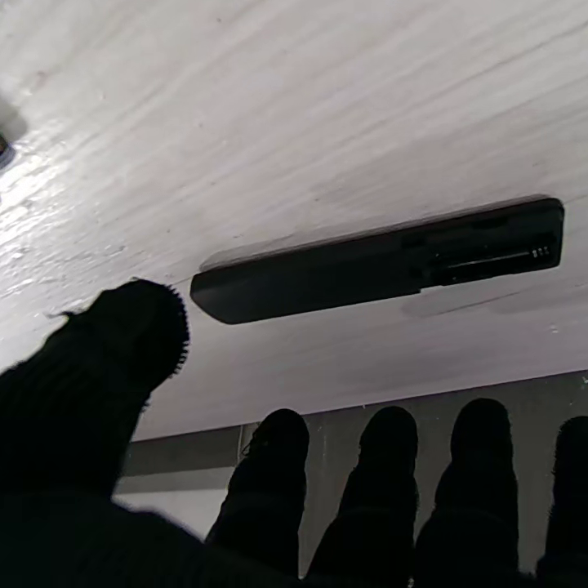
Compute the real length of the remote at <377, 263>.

0.146 metres.

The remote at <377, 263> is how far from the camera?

Approximately 0.169 metres.

